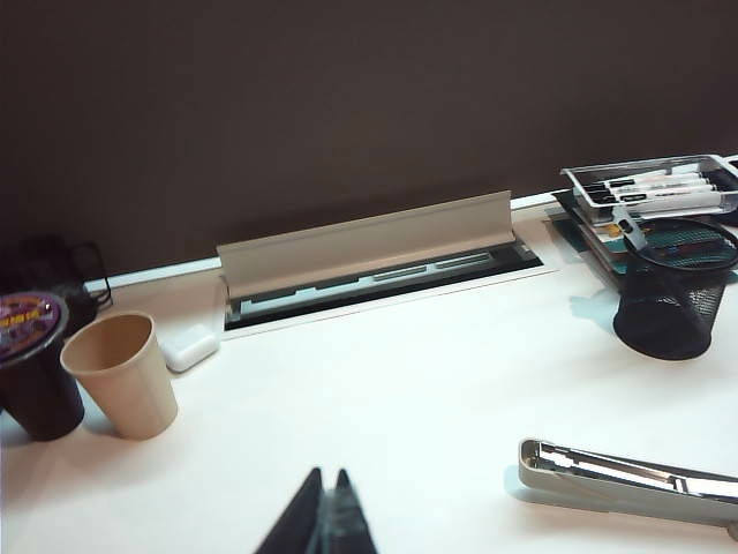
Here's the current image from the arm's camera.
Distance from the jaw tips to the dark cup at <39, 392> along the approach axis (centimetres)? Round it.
~27 centimetres
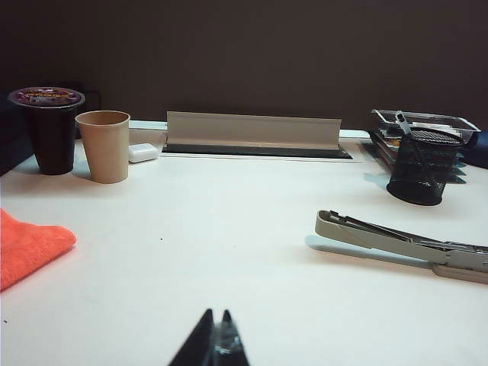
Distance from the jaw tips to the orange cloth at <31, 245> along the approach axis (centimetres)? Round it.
~21 centimetres
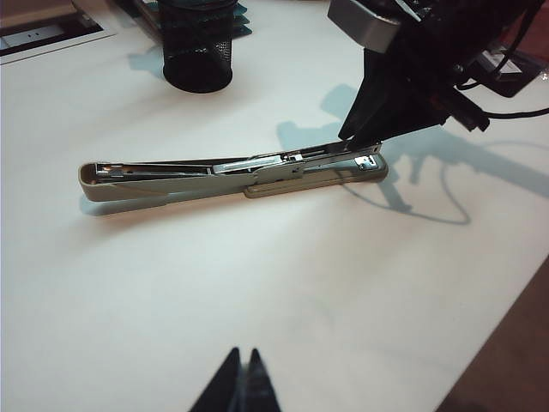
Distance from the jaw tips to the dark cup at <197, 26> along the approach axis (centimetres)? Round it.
~40 centimetres
